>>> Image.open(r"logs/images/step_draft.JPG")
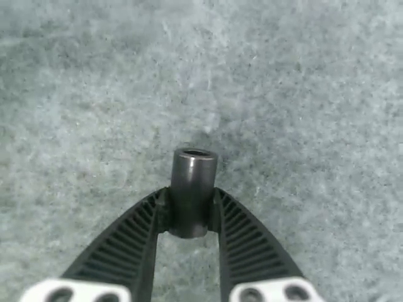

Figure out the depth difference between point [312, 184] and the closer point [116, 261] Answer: About 6.6 cm
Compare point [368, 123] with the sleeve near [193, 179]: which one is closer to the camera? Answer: The sleeve near [193, 179]
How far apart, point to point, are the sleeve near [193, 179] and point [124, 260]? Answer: About 4.3 cm
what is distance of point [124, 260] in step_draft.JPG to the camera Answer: About 8.8 cm
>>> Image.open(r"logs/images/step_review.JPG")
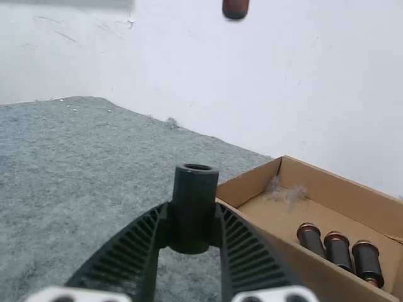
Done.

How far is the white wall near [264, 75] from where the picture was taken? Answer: About 48.6 cm
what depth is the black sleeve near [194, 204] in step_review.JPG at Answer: About 11.6 cm
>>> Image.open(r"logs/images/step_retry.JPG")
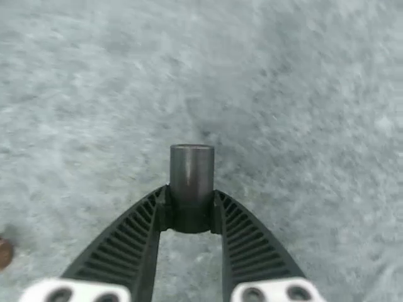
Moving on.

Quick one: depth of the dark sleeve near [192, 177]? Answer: About 12.0 cm
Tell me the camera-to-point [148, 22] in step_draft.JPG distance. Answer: About 15.2 cm
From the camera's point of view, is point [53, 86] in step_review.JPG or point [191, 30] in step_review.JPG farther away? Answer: Point [53, 86] in step_review.JPG
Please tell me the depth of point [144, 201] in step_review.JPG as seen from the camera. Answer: About 31.3 cm
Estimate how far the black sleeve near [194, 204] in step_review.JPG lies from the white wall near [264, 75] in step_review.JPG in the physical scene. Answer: About 41.3 cm
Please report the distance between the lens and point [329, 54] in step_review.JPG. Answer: About 42.2 cm
